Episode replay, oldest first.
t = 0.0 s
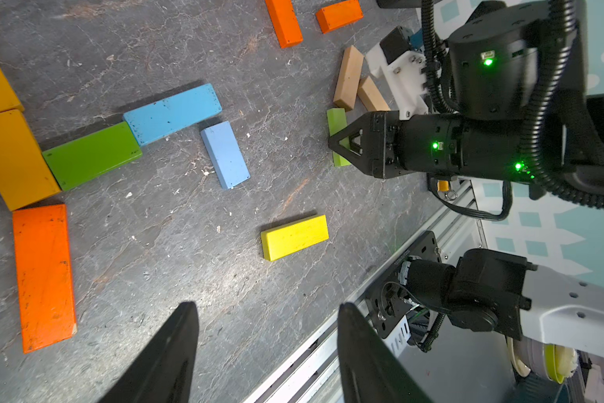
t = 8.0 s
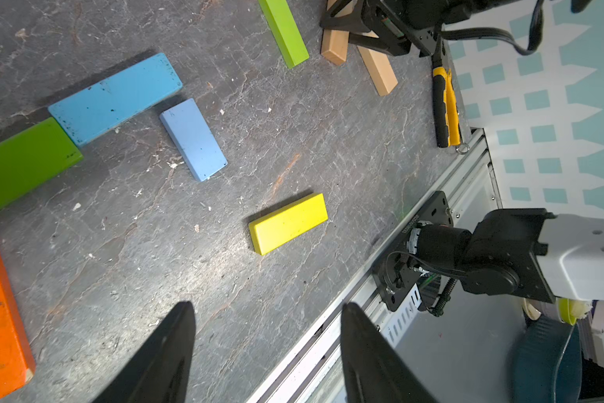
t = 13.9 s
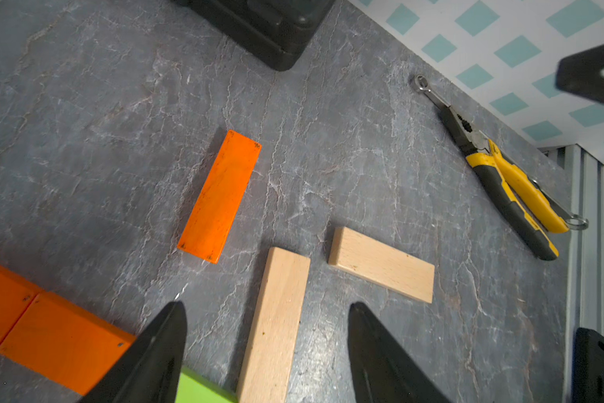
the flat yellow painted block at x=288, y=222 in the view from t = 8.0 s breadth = 3.2 cm.
